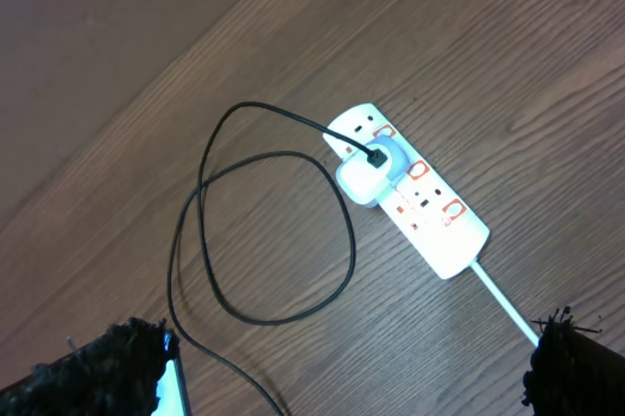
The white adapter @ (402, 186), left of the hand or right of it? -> Right.
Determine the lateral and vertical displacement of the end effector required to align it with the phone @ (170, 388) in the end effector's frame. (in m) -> Left by 0.214 metres / down by 0.312 metres.
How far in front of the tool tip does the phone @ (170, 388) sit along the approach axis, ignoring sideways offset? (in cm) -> Approx. 24.1 centimetres.
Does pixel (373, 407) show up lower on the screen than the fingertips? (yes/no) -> Yes.
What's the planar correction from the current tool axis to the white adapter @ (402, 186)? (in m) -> Right by 0.048 metres / down by 0.078 metres.
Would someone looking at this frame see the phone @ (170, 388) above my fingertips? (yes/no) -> No.
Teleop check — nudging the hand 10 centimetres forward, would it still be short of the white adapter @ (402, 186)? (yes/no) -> Yes.
